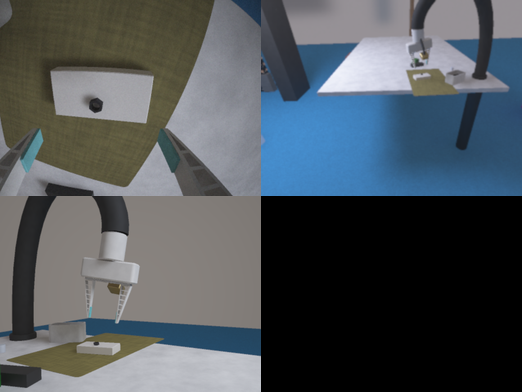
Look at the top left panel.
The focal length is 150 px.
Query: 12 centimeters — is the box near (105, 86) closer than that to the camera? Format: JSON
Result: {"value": false}
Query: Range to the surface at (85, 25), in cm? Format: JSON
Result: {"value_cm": 14.0}
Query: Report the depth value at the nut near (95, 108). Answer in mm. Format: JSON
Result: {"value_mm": 153}
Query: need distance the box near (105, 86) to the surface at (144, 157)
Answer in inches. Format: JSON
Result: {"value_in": 4.9}
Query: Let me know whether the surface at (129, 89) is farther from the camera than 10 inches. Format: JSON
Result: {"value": false}
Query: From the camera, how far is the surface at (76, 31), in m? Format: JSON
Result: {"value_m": 0.142}
